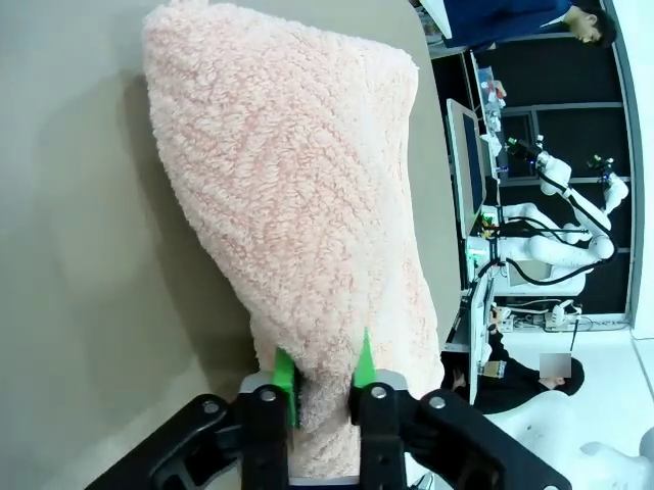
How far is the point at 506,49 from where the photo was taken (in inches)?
131.65

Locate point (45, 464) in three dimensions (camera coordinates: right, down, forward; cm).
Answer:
(-9.6, 7.3, 8.5)

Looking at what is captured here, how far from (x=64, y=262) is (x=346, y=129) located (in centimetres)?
11.1

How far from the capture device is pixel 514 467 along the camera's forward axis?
0.242 ft

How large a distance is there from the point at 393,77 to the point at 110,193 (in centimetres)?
14.7

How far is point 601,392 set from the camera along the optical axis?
9.061ft

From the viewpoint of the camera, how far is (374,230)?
0.137 m

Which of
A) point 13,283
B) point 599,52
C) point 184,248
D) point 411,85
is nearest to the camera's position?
point 13,283

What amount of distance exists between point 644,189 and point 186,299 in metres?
4.500

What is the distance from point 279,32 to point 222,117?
0.137 ft

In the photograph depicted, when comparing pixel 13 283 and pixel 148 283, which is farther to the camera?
pixel 148 283

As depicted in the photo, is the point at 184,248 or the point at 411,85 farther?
the point at 411,85

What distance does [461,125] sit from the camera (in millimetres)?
1594

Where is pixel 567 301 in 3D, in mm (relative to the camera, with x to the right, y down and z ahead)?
(1756, 370, 2285)

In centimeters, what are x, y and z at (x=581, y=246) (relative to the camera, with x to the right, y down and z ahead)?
(114.8, -1.9, 139.0)

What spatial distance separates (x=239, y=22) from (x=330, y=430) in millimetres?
151

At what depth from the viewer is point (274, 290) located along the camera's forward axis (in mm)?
120

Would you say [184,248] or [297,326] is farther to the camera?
[184,248]

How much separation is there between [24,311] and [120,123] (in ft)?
0.255

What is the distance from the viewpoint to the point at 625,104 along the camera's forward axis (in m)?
2.857

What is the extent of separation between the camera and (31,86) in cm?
8.7

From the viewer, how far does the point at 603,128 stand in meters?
3.095

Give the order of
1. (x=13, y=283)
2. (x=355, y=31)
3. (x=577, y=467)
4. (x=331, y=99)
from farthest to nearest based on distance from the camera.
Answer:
(x=577, y=467), (x=355, y=31), (x=331, y=99), (x=13, y=283)
